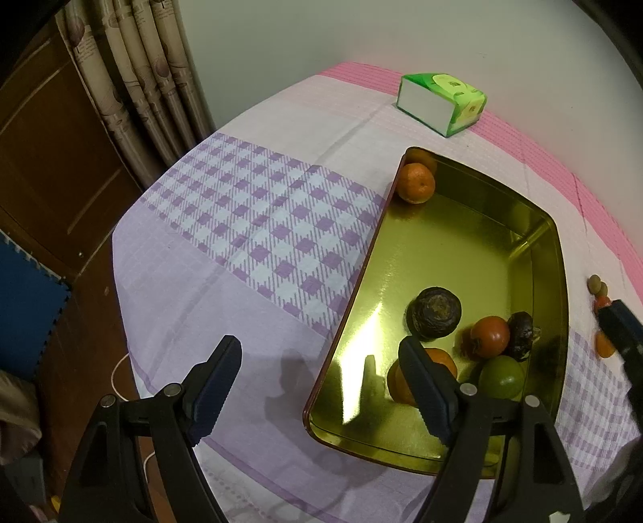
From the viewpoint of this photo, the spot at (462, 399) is 66 millimetres away.
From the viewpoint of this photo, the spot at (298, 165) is 244 millimetres away.
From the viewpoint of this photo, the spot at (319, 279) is 188 millimetres away.
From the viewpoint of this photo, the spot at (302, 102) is 311 millimetres away.
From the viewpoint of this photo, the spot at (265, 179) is 236 millimetres away.
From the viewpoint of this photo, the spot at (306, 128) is 276 millimetres away.
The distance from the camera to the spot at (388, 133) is 274 millimetres.
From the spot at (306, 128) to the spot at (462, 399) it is 316 millimetres.
